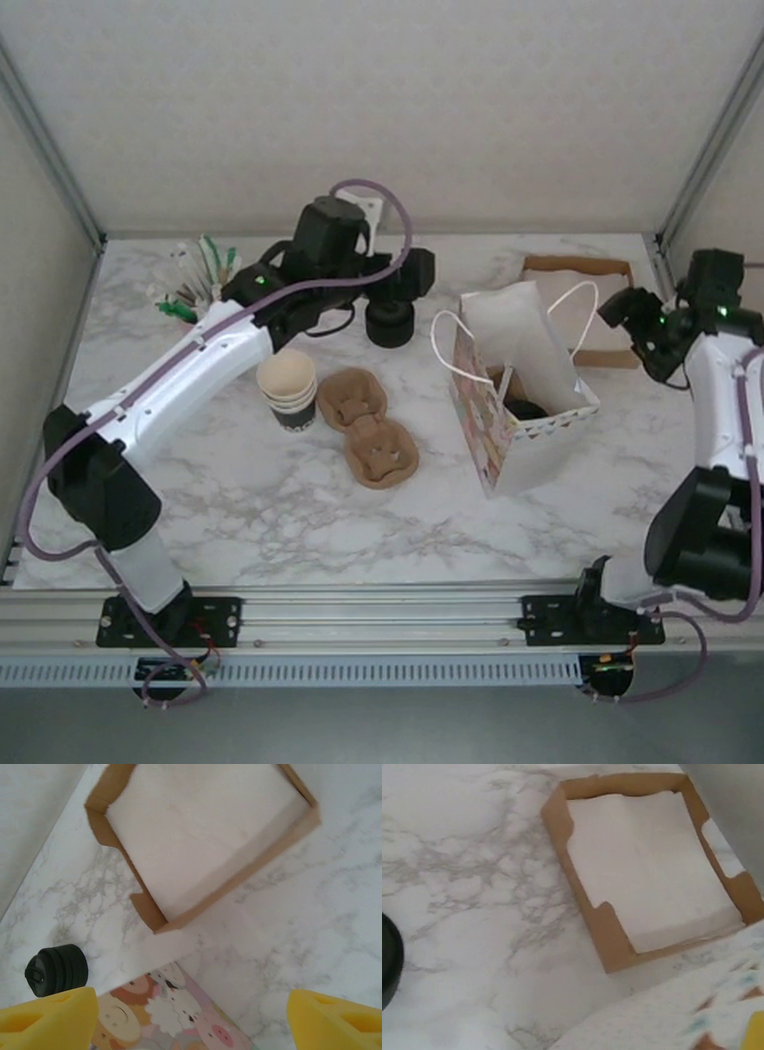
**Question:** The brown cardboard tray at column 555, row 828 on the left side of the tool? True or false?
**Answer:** false

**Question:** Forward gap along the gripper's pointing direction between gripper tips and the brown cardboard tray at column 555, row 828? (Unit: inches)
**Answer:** 15.7 in

